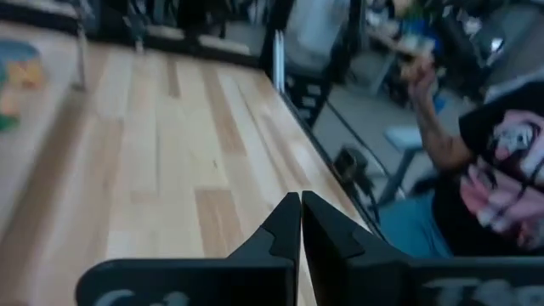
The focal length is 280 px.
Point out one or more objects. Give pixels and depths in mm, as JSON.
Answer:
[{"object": "seated person", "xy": [492, 170], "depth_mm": 574}]

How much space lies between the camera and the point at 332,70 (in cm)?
85.5

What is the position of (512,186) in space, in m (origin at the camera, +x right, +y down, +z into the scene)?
(0.476, 0.062, 0.546)

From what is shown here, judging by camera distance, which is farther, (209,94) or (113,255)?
(209,94)

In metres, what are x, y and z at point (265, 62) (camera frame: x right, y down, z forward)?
(-0.025, -0.259, 0.764)

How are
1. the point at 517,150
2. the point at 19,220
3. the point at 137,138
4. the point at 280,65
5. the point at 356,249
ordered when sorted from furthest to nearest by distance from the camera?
the point at 280,65 → the point at 517,150 → the point at 137,138 → the point at 19,220 → the point at 356,249

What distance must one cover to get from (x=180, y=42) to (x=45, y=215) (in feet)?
1.75

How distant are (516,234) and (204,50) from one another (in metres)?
0.81

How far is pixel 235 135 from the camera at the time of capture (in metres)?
0.47

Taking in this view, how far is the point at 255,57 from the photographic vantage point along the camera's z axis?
766 millimetres

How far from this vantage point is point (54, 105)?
321 millimetres

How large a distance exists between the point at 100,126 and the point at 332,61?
68.4cm

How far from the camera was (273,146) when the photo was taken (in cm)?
48.2

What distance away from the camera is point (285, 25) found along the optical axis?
28.86 inches

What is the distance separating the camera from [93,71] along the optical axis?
48.8 cm

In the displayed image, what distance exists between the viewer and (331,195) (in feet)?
1.39

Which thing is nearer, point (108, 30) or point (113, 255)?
point (113, 255)

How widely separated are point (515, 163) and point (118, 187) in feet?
2.23
